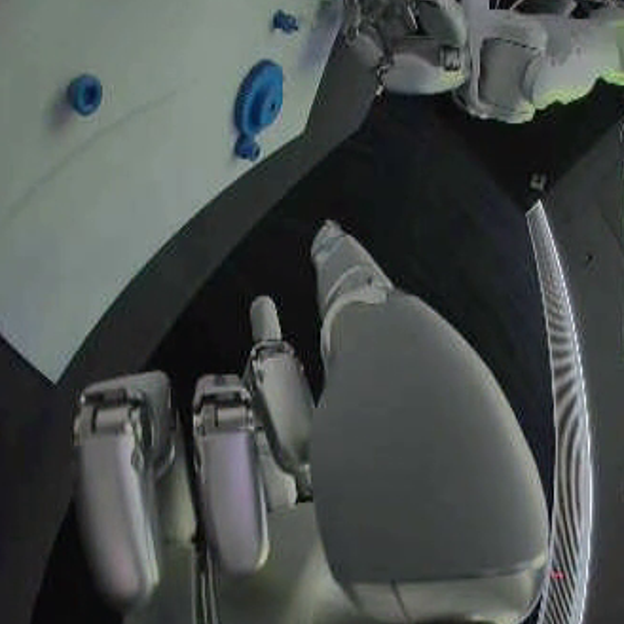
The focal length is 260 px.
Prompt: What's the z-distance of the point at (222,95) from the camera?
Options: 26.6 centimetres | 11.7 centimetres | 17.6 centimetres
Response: 17.6 centimetres

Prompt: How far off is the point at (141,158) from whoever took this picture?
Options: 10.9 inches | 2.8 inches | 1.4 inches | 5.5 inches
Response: 5.5 inches

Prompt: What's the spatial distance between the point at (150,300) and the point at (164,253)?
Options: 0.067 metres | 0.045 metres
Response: 0.045 metres

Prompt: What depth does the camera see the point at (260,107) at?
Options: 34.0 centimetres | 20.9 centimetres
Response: 20.9 centimetres

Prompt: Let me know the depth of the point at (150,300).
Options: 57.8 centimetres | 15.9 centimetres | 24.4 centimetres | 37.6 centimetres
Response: 24.4 centimetres

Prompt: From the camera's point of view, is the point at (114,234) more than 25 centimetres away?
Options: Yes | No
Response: No

